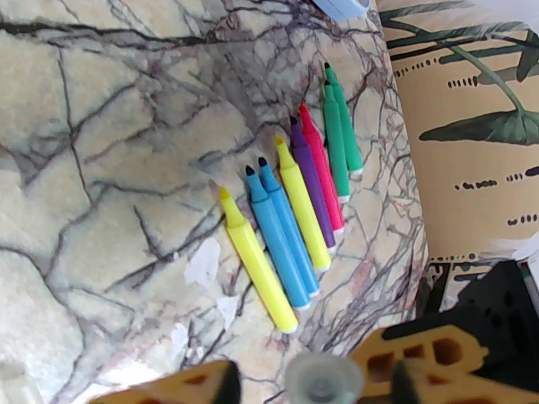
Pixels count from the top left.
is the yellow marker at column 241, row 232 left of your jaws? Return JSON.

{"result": true}

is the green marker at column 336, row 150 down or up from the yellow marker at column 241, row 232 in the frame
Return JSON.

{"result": "up"}

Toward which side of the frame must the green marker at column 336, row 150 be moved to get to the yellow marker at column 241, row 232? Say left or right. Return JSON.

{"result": "left"}

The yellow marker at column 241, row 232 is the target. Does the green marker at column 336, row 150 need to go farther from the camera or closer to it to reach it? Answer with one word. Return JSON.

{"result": "closer"}

